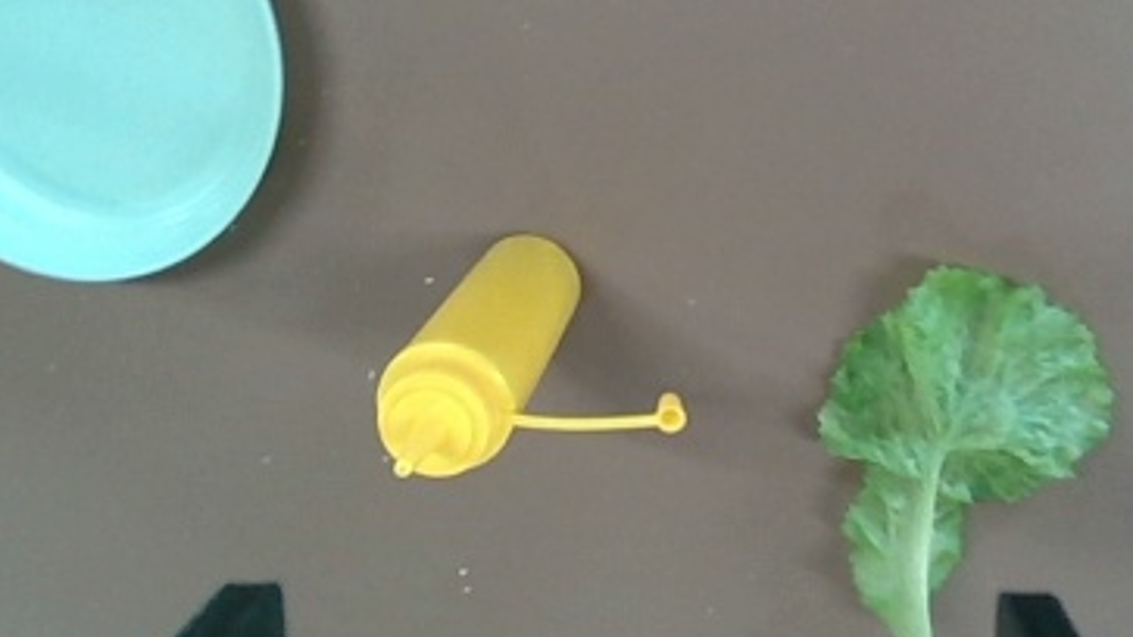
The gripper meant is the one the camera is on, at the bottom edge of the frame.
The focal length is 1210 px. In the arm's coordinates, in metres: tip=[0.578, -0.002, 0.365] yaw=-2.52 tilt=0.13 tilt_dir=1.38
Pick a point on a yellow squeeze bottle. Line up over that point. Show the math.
Yellow squeeze bottle: at (457, 391)
Where the gripper would land: (777, 145)
Error right in the picture ≈ -0.099 m
Error up in the picture ≈ -0.056 m
Picture right, in the arm's axes = (cos(yaw), sin(yaw)) = (cos(-2.52), sin(-2.52)) = (-0.813, -0.582)
Picture up, in the arm's axes = (-sin(yaw), cos(yaw)) = (0.582, -0.813)
Move = error right × picture right + error up × picture up = -0.099 × (-0.813, -0.582) + (-0.056) × (0.582, -0.813) = (0.048, 0.103) m
New position = tip + move = (0.578, -0.002) + (0.048, 0.103) = (0.626, 0.101) m
Length of the move = √(0.048² + 0.103²) = 0.114 m
Lined up before moving (within 0.02 m)? 0.114 ≥ 0.02, so no
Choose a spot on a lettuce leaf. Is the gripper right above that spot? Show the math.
Lettuce leaf: at (969, 395)
Where the gripper would land: (777, 145)
Error right in the picture ≈ 0.083 m
Error up in the picture ≈ -0.107 m
Picture right, in the arm's axes = (cos(yaw), sin(yaw)) = (cos(-2.52), sin(-2.52)) = (-0.813, -0.582)
Picture up, in the arm's axes = (-sin(yaw), cos(yaw)) = (0.582, -0.813)
Move = error right × picture right + error up × picture up = 0.083 × (-0.813, -0.582) + (-0.107) × (0.582, -0.813) = (-0.130, 0.039) m
New position = tip + move = (0.578, -0.002) + (-0.130, 0.039) = (0.448, 0.037) m
Length of the move = √((-0.130)² + 0.039²) = 0.136 m
Lined up (within 0.02 m)? 0.136 ≥ 0.02, so no
